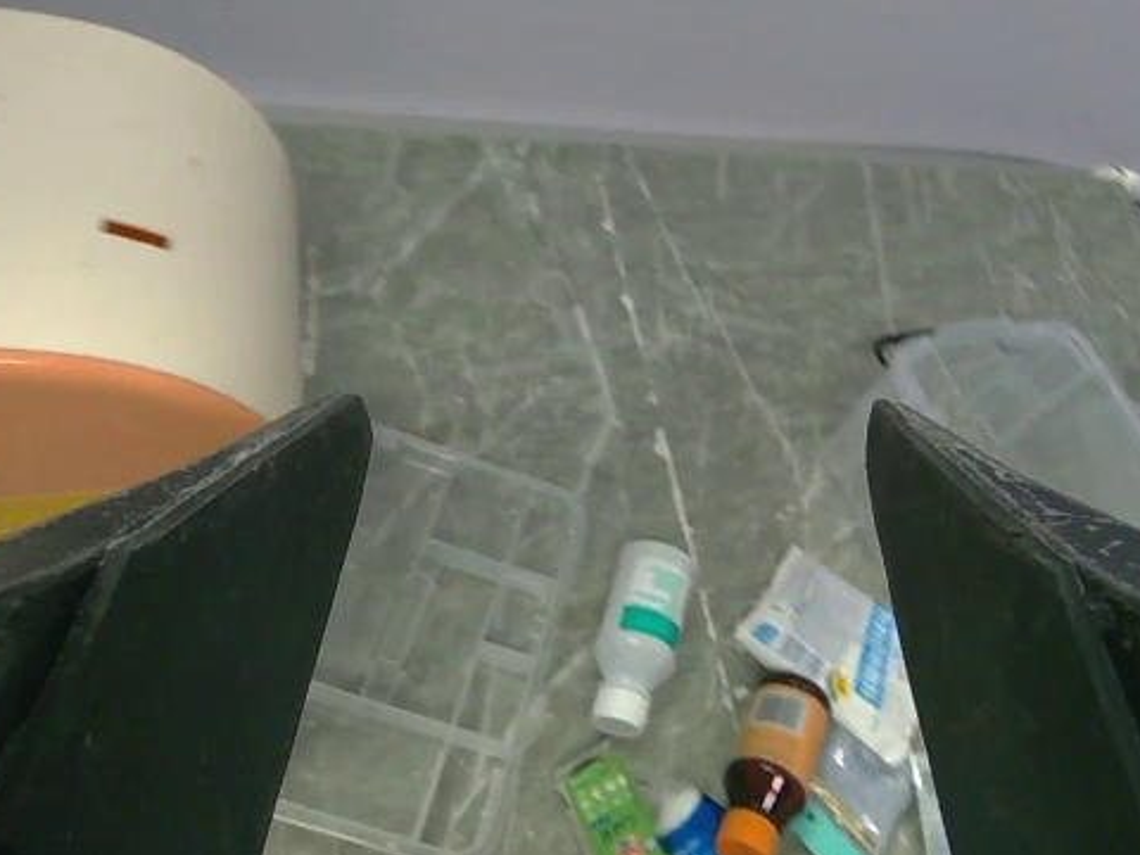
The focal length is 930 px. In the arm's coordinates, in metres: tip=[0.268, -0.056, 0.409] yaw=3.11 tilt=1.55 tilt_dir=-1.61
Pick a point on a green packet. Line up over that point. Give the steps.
Green packet: pixel (618, 832)
Where the gripper would land: (401, 836)
Gap right in the image ≈ 0.104 m
Gap up in the image ≈ 0.005 m
Image right, in the arm's axes = (cos(yaw), sin(yaw)) = (cos(3.11), sin(3.11)) = (-1.000, 0.032)
Image up, in the arm's axes = (-sin(yaw), cos(yaw)) = (-0.032, -1.000)
Move = gap right × image right + gap up × image up = 0.104 × (-1.000, 0.032) + 0.005 × (-0.032, -1.000) = (-0.104, -0.002) m
Goal = tip + move = (0.268, -0.056) + (-0.104, -0.002) = (0.164, -0.058) m
Length of the move = √((-0.104)² + (-0.002)²) = 0.104 m
Lined up before moving (within 0.02 m)? 0.104 ≥ 0.02, so no
